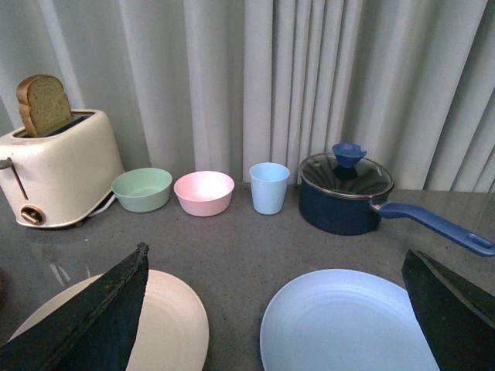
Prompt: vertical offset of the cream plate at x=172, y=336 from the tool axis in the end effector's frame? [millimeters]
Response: You'd move 258mm down.

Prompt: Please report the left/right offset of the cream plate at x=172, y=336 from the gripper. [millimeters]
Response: It's 96mm to the left.

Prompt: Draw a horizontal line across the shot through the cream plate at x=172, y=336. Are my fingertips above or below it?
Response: The fingertips appear above the cream plate at x=172, y=336 in the shot.

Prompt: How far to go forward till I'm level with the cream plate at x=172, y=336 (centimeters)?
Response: 14.7cm.

